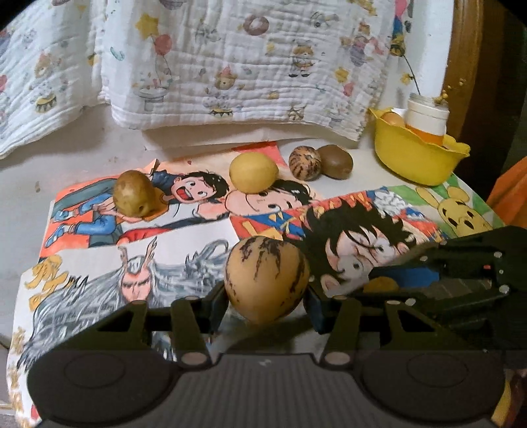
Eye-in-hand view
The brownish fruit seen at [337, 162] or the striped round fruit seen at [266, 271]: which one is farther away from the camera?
brownish fruit

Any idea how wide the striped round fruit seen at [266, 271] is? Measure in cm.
4.5

